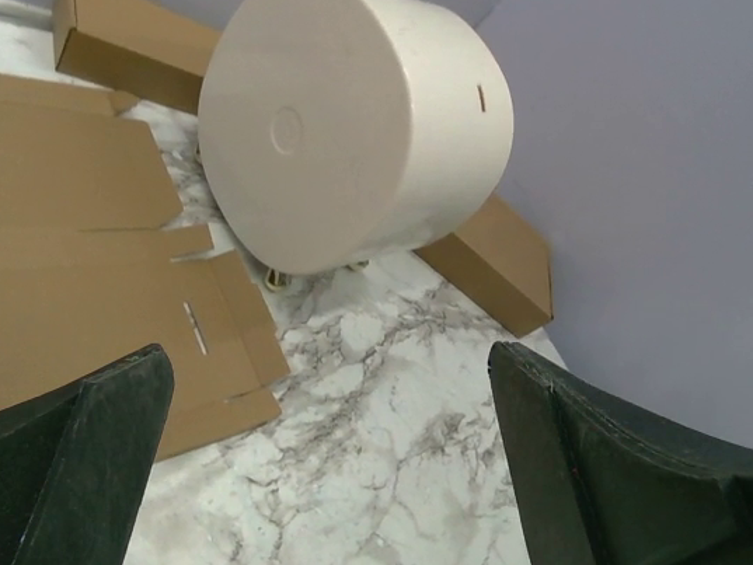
(1) Which way should the gripper drift, right or left, to steer clear of the thicker brown cardboard box at (x=41, y=275)?
A: left B: right
Solution: B
(2) After a pan to centre the thicker brown cardboard box at (x=41, y=275) that stops halfway, on which side of centre does the thicker brown cardboard box at (x=41, y=275) remain, left or right?
A: left B: right
Solution: A
